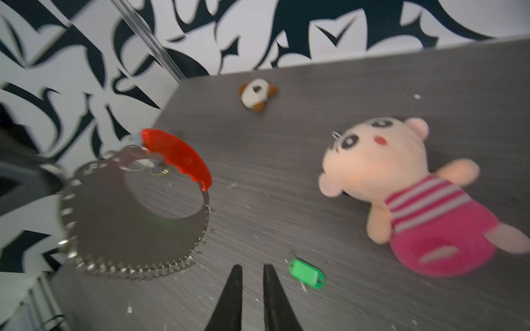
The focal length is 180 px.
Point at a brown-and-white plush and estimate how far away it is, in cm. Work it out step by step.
Location: (256, 91)
Edges: (244, 105), (265, 80)
Size in the image = sqrt((265 - 244)**2 + (105 - 80)**2) = 33 px
Physical size ~ 7.6 cm
Distance = focal length * physical size / size in the image = 180 * 7.6 / 33 = 41.5 cm
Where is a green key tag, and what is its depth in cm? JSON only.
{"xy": [302, 270], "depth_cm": 26.2}
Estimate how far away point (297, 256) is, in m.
0.276
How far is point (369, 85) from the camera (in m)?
0.363
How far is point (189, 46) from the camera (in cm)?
62.7
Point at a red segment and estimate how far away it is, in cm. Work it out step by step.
Location: (163, 143)
Edges: (171, 164), (186, 143)
Size in the image = sqrt((186 - 171)**2 + (164 - 143)**2) = 26 px
Physical size ~ 2.6 cm
Distance = focal length * physical size / size in the image = 180 * 2.6 / 26 = 18.0 cm
